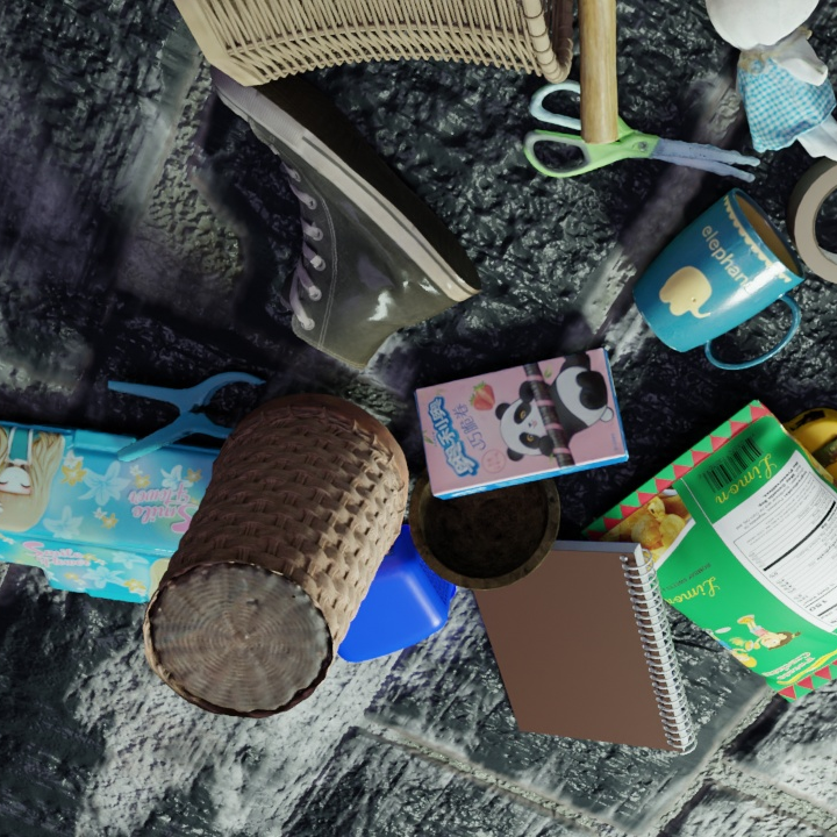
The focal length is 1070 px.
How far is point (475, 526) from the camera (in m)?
0.836
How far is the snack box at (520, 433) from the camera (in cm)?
82.8
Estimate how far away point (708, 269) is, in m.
0.727
